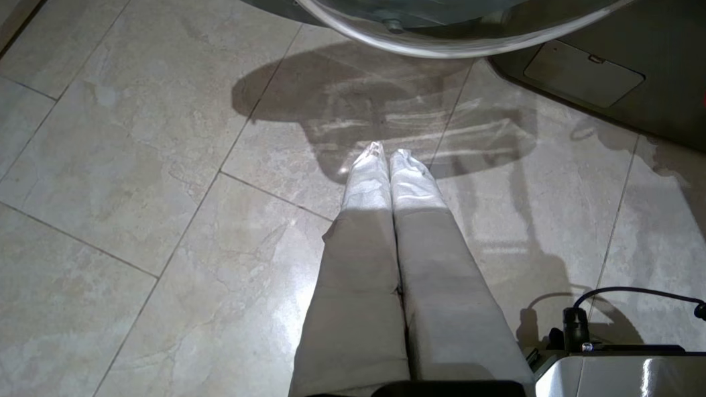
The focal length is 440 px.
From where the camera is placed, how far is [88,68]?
2.633 feet

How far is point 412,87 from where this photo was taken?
32.32 inches

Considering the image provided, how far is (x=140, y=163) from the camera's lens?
0.760 m

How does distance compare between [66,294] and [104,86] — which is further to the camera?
[104,86]

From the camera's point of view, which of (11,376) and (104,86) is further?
(104,86)

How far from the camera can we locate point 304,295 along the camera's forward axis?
718mm

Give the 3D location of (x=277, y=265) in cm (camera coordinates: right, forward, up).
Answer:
(-12.6, 72.5, -11.1)

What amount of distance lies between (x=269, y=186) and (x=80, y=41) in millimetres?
467

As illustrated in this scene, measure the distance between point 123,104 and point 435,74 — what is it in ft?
1.900

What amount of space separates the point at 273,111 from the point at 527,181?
1.547 feet

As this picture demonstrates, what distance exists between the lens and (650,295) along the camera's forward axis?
733 mm

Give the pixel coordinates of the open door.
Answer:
(454,19)

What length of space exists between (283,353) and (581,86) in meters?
0.667

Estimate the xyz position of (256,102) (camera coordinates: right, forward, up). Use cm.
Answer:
(-17.8, 80.0, 17.7)

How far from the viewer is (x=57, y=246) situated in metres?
0.719

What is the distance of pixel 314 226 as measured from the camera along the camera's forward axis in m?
0.746

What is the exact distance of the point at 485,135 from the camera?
80.1 centimetres
